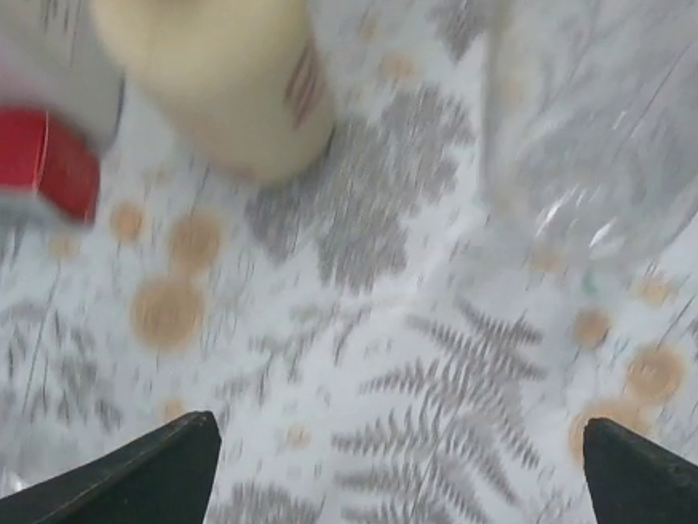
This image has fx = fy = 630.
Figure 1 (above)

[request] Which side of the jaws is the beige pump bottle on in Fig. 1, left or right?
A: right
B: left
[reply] B
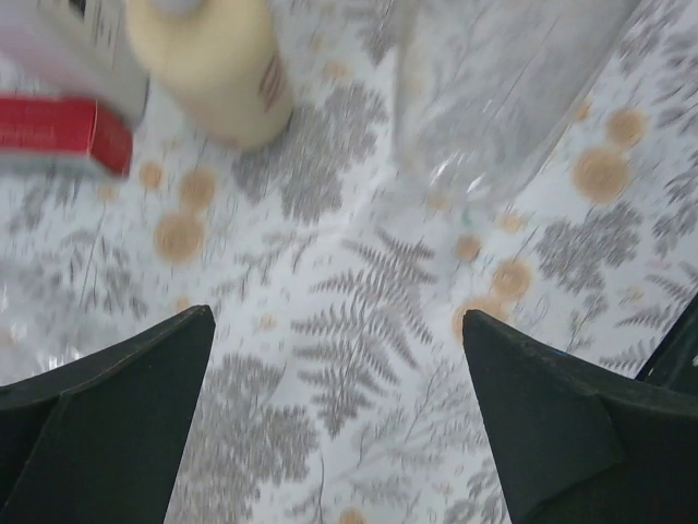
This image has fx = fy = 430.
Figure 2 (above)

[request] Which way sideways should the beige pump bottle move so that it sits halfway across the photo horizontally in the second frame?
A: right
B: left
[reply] A
